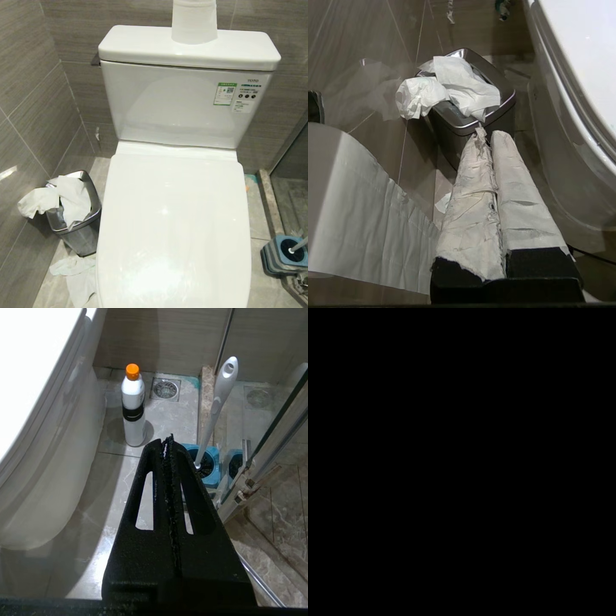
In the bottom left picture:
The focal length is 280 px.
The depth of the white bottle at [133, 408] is 68 cm.
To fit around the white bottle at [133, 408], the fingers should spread 6 cm.
